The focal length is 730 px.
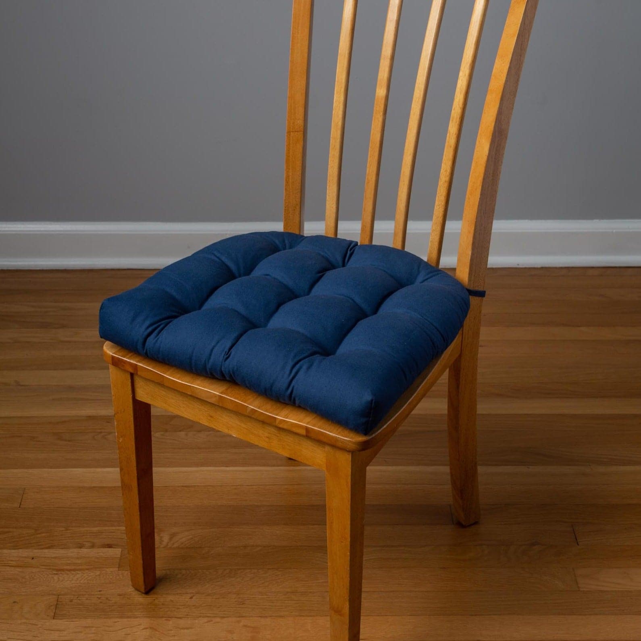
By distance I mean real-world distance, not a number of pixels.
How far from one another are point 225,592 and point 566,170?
1.59 meters

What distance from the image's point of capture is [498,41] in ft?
6.29

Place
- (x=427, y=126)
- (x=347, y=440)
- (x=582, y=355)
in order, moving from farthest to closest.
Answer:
(x=427, y=126)
(x=582, y=355)
(x=347, y=440)

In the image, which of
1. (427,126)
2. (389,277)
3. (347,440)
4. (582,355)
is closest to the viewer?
(347,440)

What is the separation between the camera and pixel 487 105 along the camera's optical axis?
37.2 inches

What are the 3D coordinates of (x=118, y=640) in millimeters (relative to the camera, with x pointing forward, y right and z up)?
(1011, -280, -442)

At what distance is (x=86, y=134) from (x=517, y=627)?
5.58ft

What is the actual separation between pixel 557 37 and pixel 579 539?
138 centimetres

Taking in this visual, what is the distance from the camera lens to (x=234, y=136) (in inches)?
81.7

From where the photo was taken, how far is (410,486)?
1309mm

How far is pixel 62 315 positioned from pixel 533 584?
133 centimetres

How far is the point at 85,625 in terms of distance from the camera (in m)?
1.03

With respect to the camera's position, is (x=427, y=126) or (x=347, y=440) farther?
(x=427, y=126)

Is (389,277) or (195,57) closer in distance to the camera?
(389,277)

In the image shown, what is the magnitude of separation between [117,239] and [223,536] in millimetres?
1217

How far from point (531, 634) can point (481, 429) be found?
0.49 meters

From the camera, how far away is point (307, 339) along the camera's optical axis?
84 centimetres

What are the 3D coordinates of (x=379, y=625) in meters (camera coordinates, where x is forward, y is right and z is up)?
(1.04, 0.08, -0.43)

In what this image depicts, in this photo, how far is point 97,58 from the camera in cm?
199

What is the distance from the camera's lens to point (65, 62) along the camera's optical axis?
6.54ft

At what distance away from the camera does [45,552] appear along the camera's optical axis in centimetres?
116

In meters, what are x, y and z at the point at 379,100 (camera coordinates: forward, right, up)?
(1.06, 0.09, 0.32)

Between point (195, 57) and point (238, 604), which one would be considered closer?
point (238, 604)
